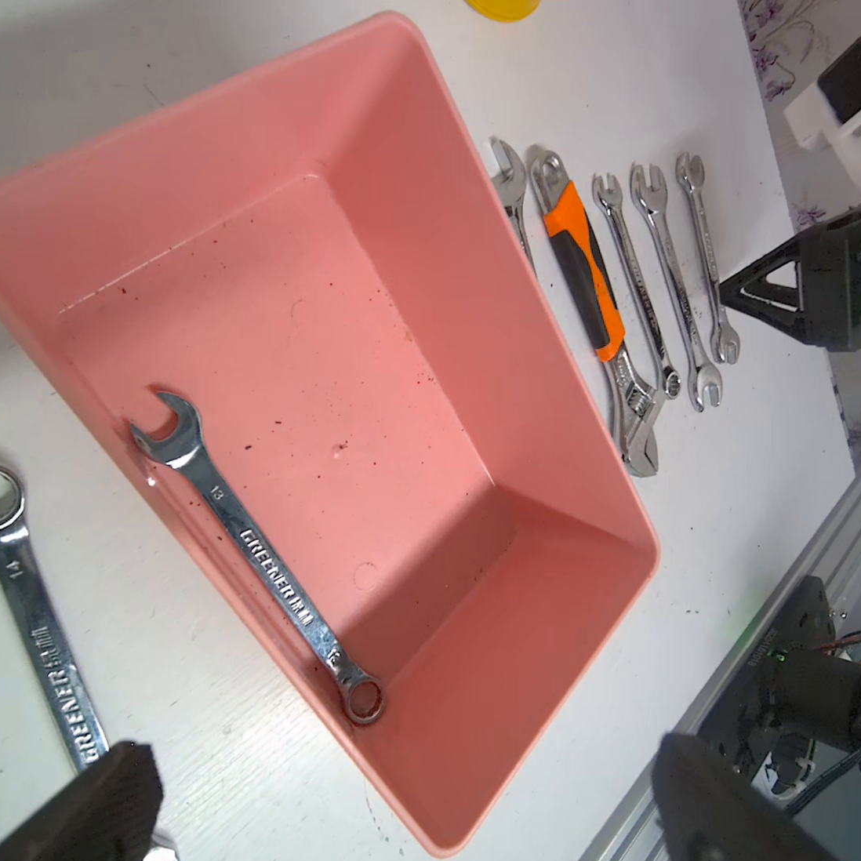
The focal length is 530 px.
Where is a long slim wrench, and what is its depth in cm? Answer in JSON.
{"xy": [180, 452], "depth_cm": 21.5}
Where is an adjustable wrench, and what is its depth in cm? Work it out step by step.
Pixel: (572, 240)
Edge pixels: (552, 151), (656, 471)
Span in pixels = √((656 − 552)² + (471 − 151)²) = 336 px
Real span ≈ 21.0 cm
Depth = focal length × real span / span in pixels = 530 × 21.0 / 336 = 33.1 cm
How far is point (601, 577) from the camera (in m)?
0.251
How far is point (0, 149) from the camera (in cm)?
19.0
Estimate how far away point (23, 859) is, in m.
0.066
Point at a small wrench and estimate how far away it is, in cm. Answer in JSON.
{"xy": [688, 165], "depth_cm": 39.8}
